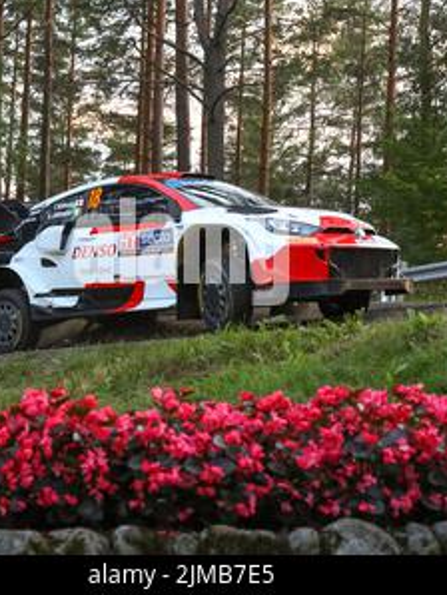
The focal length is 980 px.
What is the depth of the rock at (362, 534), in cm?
351.0
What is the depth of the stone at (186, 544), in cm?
343.9
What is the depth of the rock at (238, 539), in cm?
343.6
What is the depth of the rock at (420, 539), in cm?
358.2
